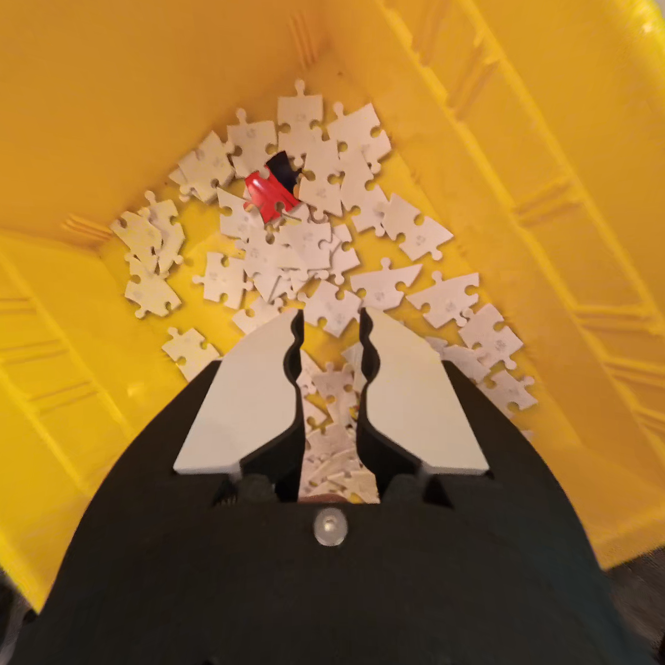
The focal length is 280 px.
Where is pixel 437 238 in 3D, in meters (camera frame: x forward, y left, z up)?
(0.152, -0.057, 0.051)

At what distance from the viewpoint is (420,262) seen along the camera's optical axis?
0.16 metres

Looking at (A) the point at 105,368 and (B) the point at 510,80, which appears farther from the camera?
(A) the point at 105,368

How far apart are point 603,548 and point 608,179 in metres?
0.15

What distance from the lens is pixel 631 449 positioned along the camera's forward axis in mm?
125

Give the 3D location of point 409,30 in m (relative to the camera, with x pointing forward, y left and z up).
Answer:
(0.100, -0.028, 0.108)

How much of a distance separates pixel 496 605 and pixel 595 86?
0.11 m

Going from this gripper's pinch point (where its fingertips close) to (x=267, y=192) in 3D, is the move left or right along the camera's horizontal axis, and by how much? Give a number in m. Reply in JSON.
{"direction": "left", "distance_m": 0.036}

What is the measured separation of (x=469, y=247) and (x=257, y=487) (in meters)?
0.14

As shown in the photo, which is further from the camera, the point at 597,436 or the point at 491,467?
the point at 597,436

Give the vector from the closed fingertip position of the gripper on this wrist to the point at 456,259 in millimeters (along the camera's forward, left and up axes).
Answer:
(12, -68, 30)

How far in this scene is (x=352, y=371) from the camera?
167mm

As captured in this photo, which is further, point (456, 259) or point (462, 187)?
point (456, 259)

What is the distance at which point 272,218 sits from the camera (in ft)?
0.51

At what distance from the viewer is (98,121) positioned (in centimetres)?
12.0

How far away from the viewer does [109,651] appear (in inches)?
1.45

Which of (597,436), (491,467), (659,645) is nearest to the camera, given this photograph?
(491,467)

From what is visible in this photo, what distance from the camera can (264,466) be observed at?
67 mm

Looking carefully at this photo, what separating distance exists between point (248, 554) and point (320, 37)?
0.21 meters

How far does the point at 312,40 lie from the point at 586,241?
0.16 m

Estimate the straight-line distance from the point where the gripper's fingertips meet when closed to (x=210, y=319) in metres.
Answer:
0.08

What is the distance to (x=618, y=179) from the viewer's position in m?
0.07

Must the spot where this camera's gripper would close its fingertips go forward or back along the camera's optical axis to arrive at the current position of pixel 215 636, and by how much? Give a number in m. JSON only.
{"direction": "back", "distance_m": 0.105}

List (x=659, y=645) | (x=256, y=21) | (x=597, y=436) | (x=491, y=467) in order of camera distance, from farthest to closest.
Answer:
(x=659, y=645) > (x=597, y=436) > (x=256, y=21) > (x=491, y=467)

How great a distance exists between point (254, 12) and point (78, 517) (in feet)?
0.70

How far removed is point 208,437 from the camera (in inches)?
2.69

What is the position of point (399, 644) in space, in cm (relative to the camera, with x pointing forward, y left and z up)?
(3.7, -0.9, -4.2)
